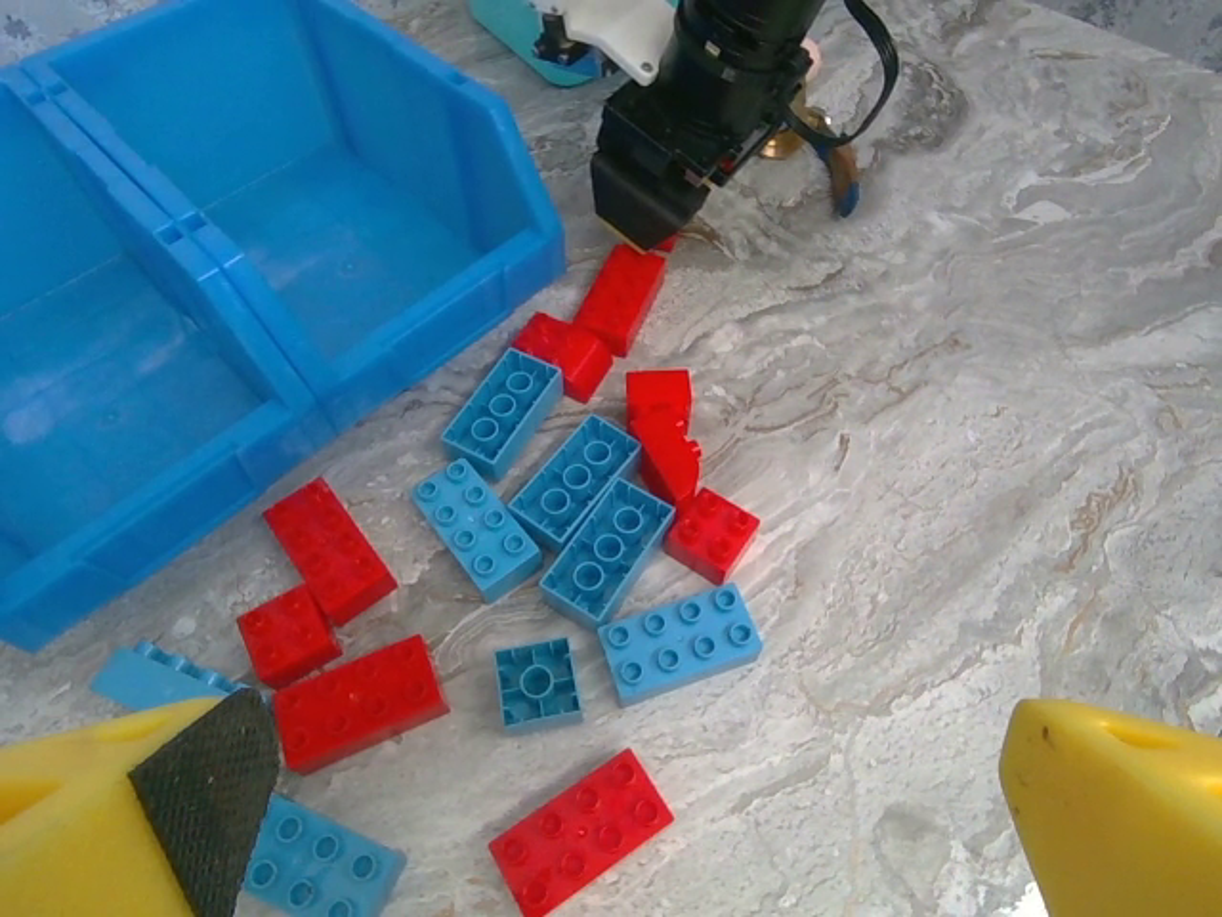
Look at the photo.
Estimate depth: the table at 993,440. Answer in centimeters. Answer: 38.6 cm.
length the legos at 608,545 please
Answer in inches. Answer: 2.6 in.
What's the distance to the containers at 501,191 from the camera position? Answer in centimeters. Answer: 39.0 cm.
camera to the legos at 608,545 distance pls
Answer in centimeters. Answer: 33.9 cm.
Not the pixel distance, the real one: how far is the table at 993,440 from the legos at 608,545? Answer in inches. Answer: 8.3 in.
